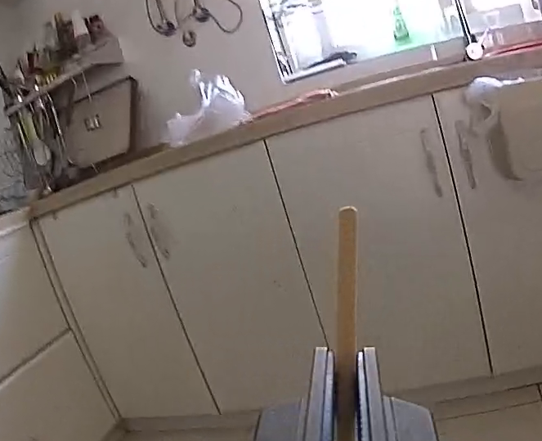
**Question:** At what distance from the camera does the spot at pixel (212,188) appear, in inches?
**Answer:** It's about 46.1 inches away.

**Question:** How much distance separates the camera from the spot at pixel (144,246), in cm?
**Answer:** Roughly 127.2 centimeters from the viewpoint.

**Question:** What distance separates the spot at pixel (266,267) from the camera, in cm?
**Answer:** Around 118.2 centimeters.

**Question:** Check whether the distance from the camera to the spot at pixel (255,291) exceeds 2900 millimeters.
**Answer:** No.

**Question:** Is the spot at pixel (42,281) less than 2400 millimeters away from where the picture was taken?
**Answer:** Yes.

